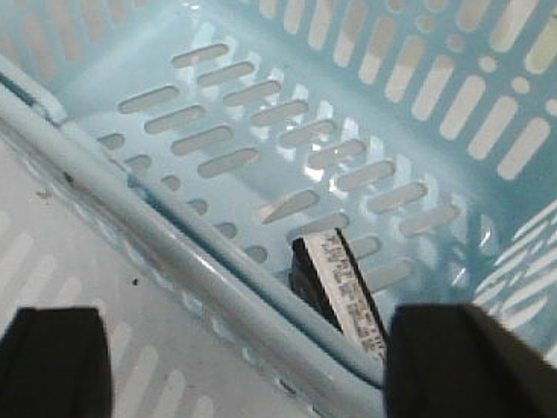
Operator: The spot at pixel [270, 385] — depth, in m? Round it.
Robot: 0.39 meters, roughly.
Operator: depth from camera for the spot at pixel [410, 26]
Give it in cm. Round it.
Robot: 39 centimeters.
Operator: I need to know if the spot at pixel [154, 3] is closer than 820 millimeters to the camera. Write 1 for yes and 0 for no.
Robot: 1
